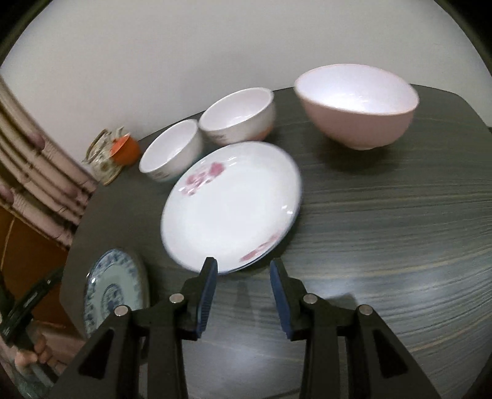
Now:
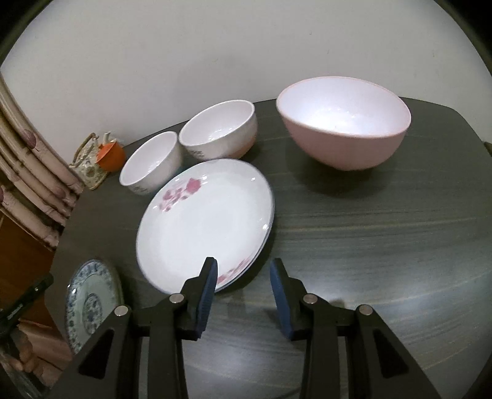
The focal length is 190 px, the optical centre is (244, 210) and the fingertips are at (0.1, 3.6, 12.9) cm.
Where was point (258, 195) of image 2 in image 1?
[283, 176]
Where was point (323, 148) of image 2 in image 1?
[342, 127]
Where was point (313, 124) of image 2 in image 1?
[333, 105]
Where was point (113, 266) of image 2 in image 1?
[135, 253]
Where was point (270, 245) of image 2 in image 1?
[298, 220]
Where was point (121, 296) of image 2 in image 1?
[146, 282]
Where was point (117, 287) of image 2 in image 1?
[140, 274]
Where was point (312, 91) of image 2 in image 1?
[329, 76]
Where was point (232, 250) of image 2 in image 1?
[259, 228]
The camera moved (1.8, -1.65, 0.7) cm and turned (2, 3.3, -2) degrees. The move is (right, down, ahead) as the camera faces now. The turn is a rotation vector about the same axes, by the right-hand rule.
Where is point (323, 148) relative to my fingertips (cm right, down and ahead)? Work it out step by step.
Same point in image 1: (342, 127)
Lens distortion: too large to triangulate
Estimated depth ~ 15.4 cm
Right of the camera ~ 7.1 cm
Down from the camera ~ -5.6 cm
Offset = (right, down, depth) - fingertips = (7.1, -5.6, 15.4) - (0.1, 3.6, 12.9) = (7.0, -9.2, 2.5) cm
Would the fingertips close on that exact spot? no
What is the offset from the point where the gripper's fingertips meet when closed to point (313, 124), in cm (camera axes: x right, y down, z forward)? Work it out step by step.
Same point in image 1: (333, 105)
Lens distortion: too large to triangulate
Estimated depth ~ 22.2 cm
Right of the camera ~ 9.2 cm
Down from the camera ~ -11.5 cm
Offset = (right, down, depth) - fingertips = (9.2, -11.5, 22.2) - (0.1, 3.6, 12.9) = (9.1, -15.1, 9.3) cm
Would the fingertips close on that exact spot? no
